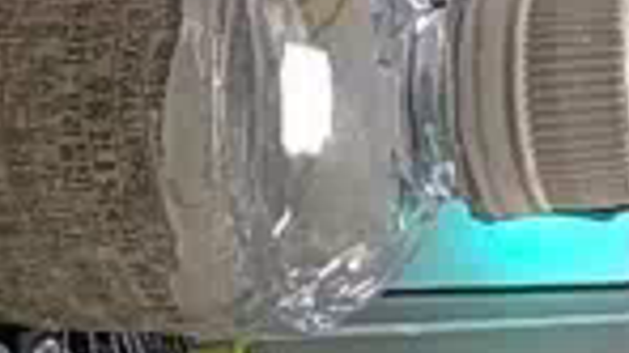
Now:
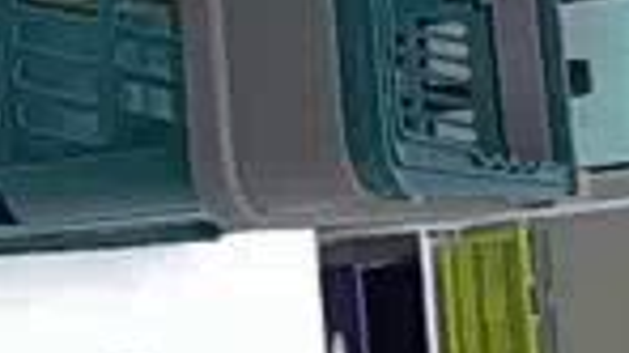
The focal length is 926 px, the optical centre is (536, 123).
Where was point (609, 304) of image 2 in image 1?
out of view
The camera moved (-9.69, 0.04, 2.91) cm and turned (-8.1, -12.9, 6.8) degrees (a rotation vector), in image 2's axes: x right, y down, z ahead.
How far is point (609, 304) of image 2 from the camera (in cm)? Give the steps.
Same point in image 1: out of view, so can't triangulate
Estimated depth ≈ 229.0 cm
